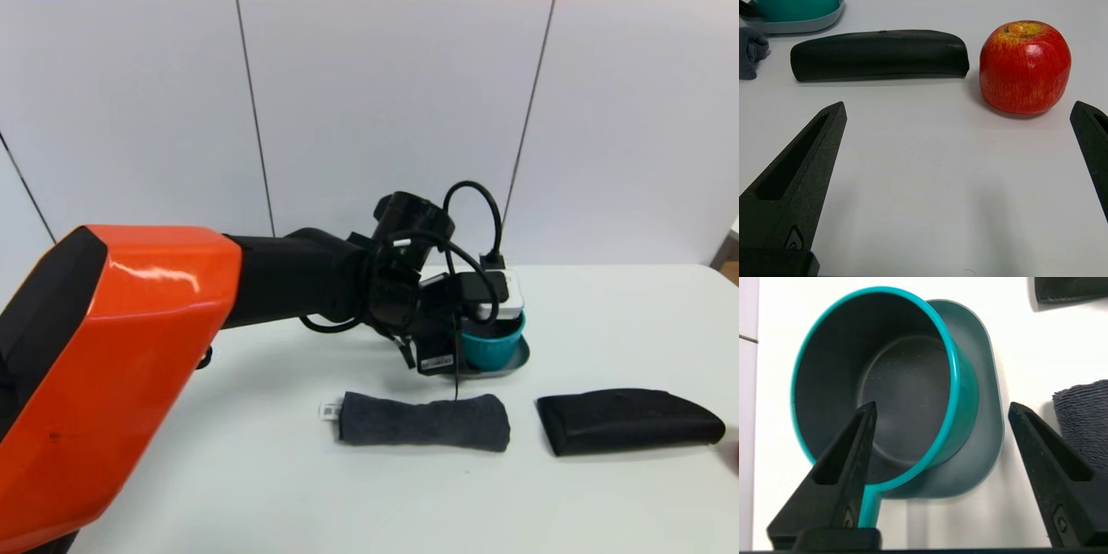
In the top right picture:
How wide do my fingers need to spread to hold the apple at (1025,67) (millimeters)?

74 mm, roughly.

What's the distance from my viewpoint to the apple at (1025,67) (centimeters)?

That's 23.0 cm.

